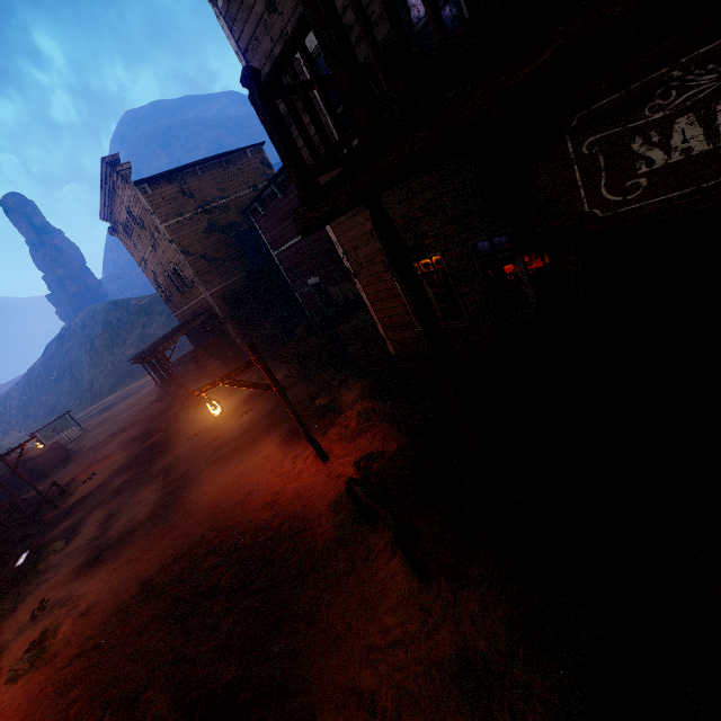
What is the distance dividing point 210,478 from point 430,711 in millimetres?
9308

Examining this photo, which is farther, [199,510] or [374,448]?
[199,510]

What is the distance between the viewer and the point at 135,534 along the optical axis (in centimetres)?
1036

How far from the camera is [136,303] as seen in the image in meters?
61.7

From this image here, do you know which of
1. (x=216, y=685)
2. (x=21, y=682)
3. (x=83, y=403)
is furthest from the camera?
(x=83, y=403)

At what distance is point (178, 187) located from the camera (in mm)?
19406

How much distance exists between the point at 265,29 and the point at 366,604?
31.3 ft

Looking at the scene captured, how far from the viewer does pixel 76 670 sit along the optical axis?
22.1 feet

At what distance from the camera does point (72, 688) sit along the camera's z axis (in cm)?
639

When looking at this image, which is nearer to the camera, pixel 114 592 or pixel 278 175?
pixel 114 592

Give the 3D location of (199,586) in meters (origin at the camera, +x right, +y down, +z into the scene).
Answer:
(-3.17, 4.46, 7.11)

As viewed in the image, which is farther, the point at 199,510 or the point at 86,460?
the point at 86,460

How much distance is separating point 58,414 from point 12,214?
48036 millimetres

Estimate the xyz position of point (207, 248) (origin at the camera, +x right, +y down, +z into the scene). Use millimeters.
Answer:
(-8575, -6296, 20250)

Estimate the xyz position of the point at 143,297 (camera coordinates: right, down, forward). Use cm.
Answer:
(-3786, -1092, 6294)

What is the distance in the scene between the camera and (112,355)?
58.6 m

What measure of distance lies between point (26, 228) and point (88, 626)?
4037 inches

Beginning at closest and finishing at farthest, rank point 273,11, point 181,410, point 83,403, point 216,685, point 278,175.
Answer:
point 216,685 < point 273,11 < point 278,175 < point 181,410 < point 83,403

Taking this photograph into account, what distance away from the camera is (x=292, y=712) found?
4336 millimetres

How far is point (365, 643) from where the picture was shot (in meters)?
4.61

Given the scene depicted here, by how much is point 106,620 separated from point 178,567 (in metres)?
1.65

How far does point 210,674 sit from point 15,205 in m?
108

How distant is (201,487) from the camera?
1100 centimetres
